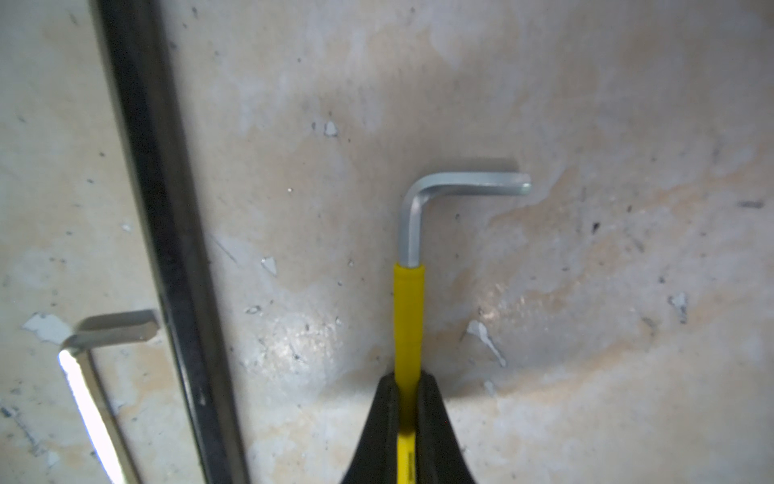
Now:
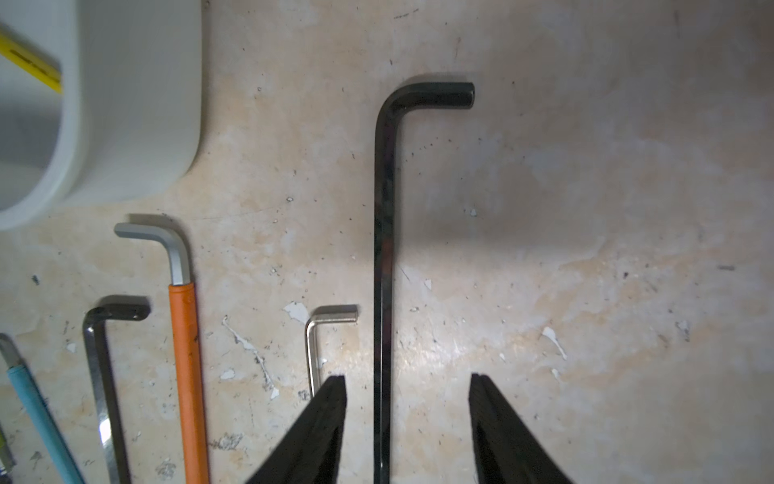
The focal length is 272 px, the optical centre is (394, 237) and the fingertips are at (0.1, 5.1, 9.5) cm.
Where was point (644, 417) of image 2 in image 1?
[620, 435]
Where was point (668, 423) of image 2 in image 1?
[649, 439]
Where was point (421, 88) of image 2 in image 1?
out of view
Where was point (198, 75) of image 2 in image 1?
out of view
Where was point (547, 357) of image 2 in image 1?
[476, 366]
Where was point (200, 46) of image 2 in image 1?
out of view
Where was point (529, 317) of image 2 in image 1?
[445, 306]
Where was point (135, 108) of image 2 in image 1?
out of view
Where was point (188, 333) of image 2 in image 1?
out of view
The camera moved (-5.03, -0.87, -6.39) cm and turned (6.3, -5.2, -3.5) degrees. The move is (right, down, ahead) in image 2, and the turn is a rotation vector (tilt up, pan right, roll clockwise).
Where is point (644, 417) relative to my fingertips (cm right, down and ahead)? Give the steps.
Match in image 1: (620, 435)
Lens distortion: small
Without the rotation = (620, 435) rotated by (-6.3, 5.2, 3.5) degrees = (676, 524)
Disparity in y = 524 - 417 = 107 px
Pixels from centre = 524 - 237 = 287 px
Depth = (focal length * move down - pixels from centre * move ahead) / disparity = (272 * (-0.87) - 287 * (-6.39)) / 107 = (-236.64 - (-1833.93)) / 107 = 1597.29 / 107 = 14.9 cm
Right of the camera ~ 13.7 cm
Down from the camera ~ 9.2 cm
Offset = (right, down, depth) - fingertips = (13.7, 9.2, 14.9) - (0.1, 5.1, 9.5) = (13.6, 4.1, 5.4) cm
Would the fingertips close on that exact spot? no
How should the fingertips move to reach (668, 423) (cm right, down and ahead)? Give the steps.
Match in image 1: (649, 439)
Lens distortion: small
Without the rotation = (649, 439) rotated by (-6.3, 5.2, 3.5) degrees = (715, 535)
Disparity in y = 535 - 423 = 112 px
Pixels from centre = 535 - 237 = 298 px
Depth = (focal length * move down - pixels from centre * move ahead) / disparity = (272 * (-0.87) - 298 * (-6.39)) / 112 = (-236.64 - (-1904.22)) / 112 = 1667.58 / 112 = 14.9 cm
Right of the camera ~ 15.0 cm
Down from the camera ~ 9.6 cm
Offset = (right, down, depth) - fingertips = (15.0, 9.6, 14.9) - (0.1, 5.1, 9.5) = (14.9, 4.5, 5.4) cm
Would the fingertips close on that exact spot? no
